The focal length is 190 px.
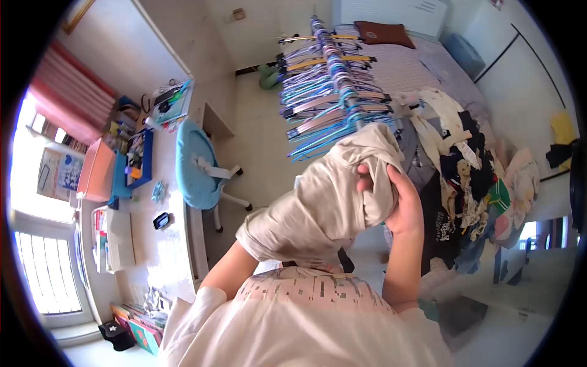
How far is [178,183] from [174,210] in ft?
0.65

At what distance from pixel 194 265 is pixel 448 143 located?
128.7cm

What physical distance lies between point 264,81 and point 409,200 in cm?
157.3

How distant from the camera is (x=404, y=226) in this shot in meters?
0.26

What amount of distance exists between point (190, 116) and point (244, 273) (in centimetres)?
81.2

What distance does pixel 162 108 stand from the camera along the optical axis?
76.7cm

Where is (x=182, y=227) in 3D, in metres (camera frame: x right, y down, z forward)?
(-0.498, 0.178, 0.681)

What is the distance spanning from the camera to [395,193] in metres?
0.27

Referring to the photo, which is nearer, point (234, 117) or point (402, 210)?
point (402, 210)

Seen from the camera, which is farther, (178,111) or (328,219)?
(178,111)

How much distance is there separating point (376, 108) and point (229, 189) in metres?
1.23

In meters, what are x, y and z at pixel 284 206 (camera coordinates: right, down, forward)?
(-0.022, 0.031, 0.284)

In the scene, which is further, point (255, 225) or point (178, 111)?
point (178, 111)

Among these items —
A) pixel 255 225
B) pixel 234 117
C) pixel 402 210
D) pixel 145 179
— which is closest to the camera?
pixel 402 210

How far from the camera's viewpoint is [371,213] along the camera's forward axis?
27.4cm

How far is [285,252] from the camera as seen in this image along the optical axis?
0.34 metres

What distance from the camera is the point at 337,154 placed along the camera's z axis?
0.29 m

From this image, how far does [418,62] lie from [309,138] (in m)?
1.17

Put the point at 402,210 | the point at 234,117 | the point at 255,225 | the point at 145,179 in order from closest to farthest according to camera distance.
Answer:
the point at 402,210
the point at 255,225
the point at 145,179
the point at 234,117

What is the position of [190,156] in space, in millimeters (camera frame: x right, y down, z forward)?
(-437, -117, 660)

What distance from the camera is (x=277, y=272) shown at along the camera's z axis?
1.227ft

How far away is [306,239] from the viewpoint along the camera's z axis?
303 mm

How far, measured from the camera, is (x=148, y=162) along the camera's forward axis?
2.417ft
